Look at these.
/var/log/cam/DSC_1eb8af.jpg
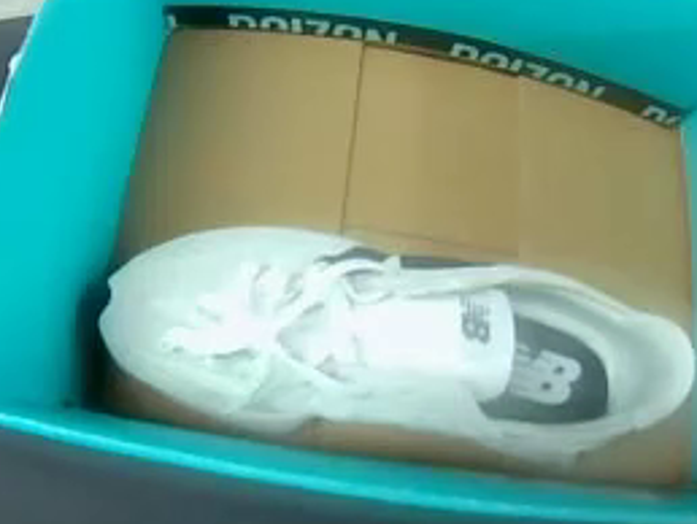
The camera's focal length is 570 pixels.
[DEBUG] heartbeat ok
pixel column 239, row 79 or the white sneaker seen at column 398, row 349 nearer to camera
The white sneaker seen at column 398, row 349
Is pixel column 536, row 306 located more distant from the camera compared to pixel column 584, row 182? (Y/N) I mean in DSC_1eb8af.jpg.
N
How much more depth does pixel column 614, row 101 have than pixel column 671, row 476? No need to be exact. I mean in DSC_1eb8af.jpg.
3 inches
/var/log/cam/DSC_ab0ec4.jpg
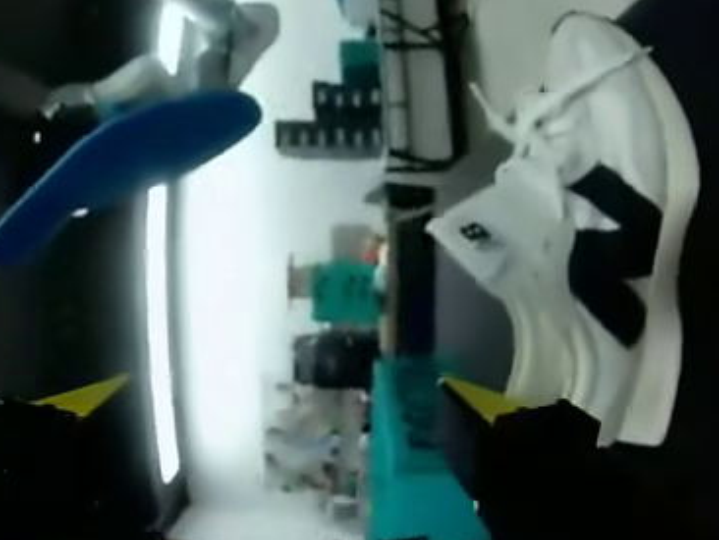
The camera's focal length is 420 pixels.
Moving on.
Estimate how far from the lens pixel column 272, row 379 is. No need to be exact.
131 inches
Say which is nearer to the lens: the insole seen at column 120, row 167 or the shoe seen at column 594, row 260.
The shoe
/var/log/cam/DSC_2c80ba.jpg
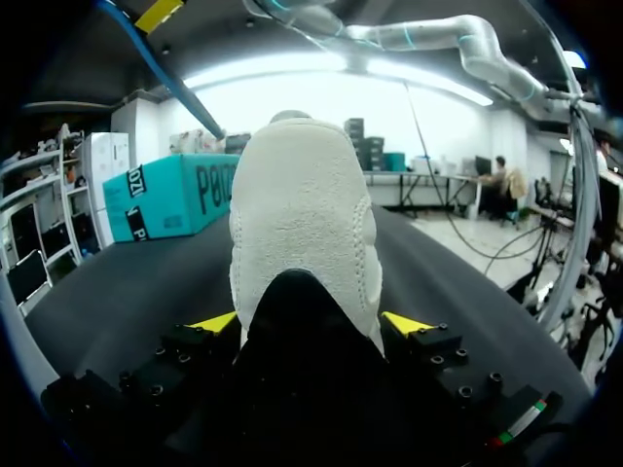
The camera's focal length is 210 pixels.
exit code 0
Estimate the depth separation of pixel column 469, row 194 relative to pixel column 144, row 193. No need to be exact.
109 inches
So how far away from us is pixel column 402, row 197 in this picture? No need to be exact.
125 inches
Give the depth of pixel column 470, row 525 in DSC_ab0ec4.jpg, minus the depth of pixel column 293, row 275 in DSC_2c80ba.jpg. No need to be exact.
14 inches
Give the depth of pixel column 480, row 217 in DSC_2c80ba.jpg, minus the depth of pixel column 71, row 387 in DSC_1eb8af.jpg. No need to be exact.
103 inches
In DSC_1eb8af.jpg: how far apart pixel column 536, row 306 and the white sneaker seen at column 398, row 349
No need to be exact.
4 inches
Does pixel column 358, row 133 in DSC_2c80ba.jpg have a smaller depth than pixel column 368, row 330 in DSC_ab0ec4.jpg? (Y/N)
Y
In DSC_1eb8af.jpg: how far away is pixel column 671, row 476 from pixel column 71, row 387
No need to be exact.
15 inches
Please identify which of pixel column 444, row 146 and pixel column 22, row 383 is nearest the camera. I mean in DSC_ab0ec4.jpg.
Pixel column 22, row 383
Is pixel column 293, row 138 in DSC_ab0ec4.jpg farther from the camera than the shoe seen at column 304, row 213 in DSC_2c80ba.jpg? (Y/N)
Y
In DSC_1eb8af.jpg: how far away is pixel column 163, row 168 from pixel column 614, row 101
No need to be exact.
13 inches
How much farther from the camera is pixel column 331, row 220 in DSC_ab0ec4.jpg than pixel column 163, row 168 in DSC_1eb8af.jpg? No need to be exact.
112 inches
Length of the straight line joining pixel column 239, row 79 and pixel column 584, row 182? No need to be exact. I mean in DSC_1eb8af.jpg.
10 inches
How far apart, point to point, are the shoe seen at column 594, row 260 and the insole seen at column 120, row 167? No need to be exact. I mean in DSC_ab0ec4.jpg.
12 inches
